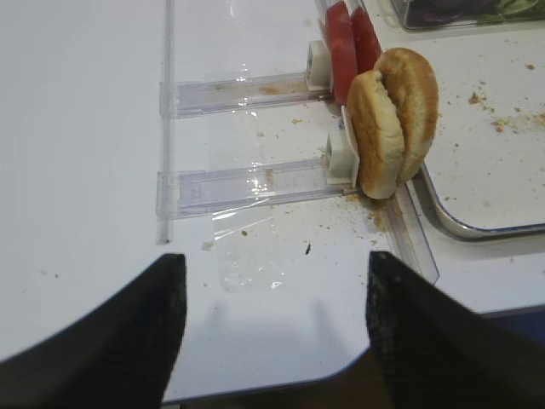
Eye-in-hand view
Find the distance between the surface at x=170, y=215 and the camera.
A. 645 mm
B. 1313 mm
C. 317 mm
C. 317 mm
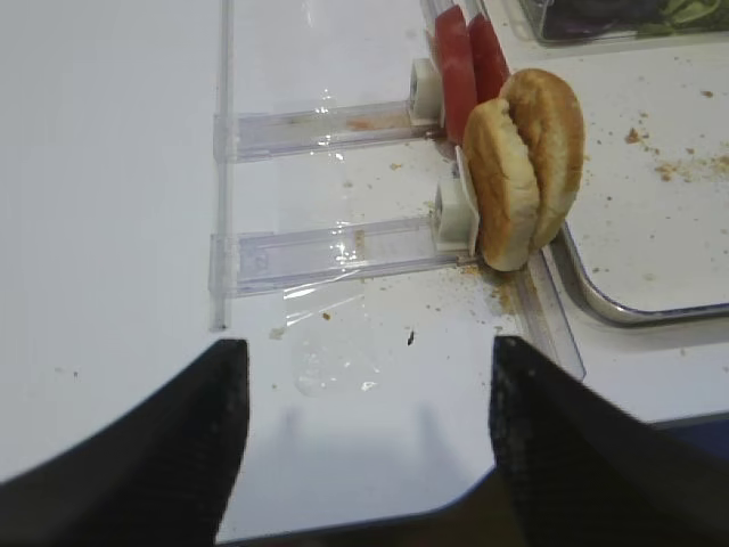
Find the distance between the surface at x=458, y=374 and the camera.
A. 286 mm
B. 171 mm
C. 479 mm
A. 286 mm
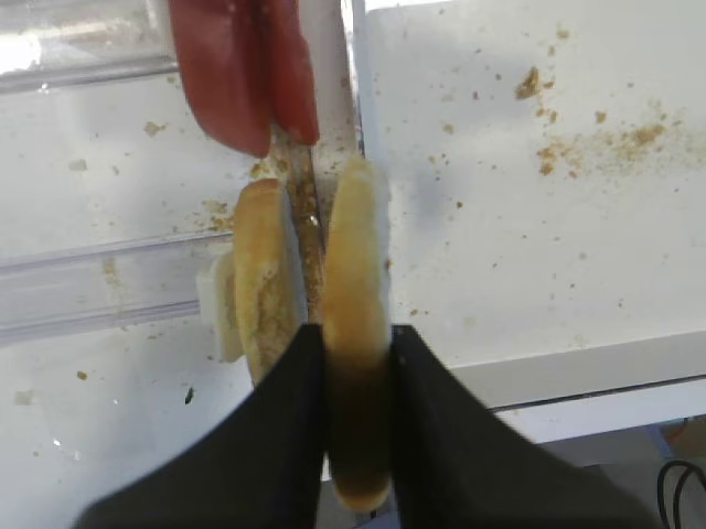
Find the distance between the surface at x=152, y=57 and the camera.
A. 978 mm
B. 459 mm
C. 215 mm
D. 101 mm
C. 215 mm
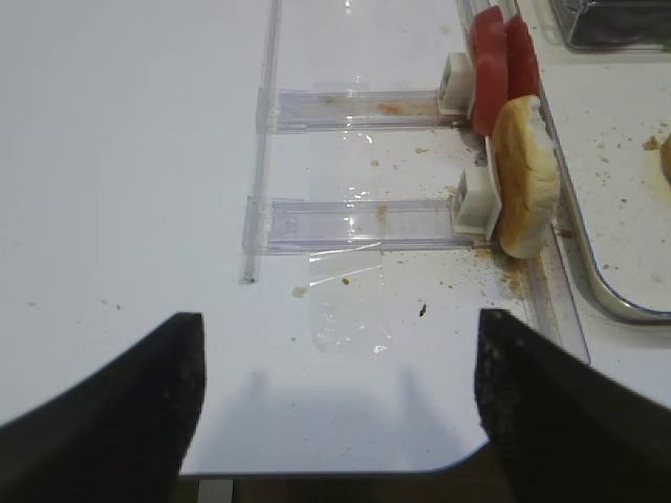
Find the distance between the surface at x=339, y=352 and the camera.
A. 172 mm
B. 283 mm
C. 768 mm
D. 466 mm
B. 283 mm
